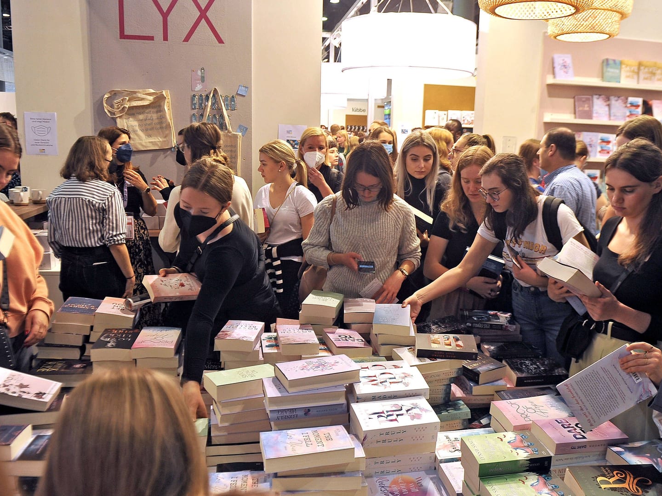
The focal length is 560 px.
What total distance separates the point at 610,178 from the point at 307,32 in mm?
3925

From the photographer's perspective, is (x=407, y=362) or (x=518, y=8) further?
(x=518, y=8)

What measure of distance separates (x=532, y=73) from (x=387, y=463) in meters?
6.52

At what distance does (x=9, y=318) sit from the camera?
98.7 inches

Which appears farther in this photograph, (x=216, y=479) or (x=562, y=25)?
(x=562, y=25)

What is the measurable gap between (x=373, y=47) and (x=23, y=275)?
8.91 ft

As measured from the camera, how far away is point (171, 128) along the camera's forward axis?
5.38 meters

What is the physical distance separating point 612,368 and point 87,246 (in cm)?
301

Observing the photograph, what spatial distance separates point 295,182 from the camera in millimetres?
4090

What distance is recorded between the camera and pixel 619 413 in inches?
65.0

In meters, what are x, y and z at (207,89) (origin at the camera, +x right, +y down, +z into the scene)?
(-1.17, -1.50, 5.41)

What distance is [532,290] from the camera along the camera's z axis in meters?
2.78

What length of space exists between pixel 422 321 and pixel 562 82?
16.7 feet

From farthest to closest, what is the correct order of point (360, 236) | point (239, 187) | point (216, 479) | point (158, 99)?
point (158, 99) > point (239, 187) > point (360, 236) > point (216, 479)

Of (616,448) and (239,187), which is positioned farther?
(239,187)

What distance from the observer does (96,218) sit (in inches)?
138

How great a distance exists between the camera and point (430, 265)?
11.0ft

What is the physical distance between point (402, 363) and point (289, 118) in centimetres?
393

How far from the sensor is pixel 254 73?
5.53 m

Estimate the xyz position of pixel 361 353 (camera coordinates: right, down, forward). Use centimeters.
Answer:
(13, 44, 232)

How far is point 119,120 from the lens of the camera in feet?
17.5

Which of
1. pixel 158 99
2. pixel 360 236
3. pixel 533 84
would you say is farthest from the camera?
pixel 533 84

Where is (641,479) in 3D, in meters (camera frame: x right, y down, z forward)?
(0.87, 0.65, 1.54)
